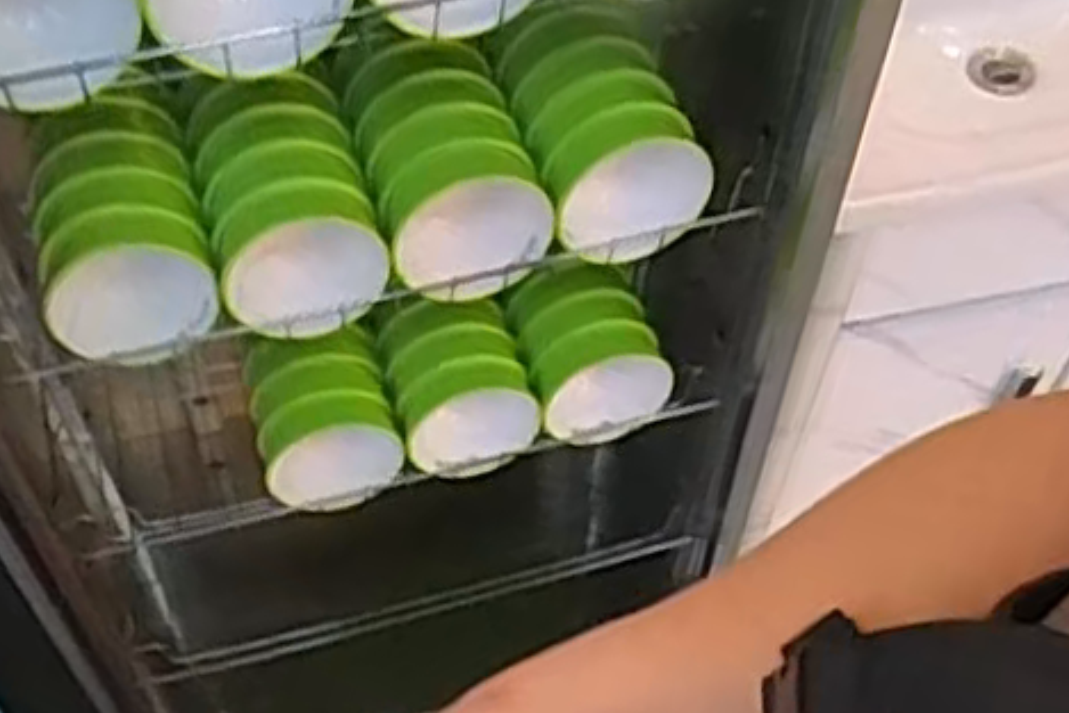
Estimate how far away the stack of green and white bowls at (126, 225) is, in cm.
90.3
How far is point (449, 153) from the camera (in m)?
0.877
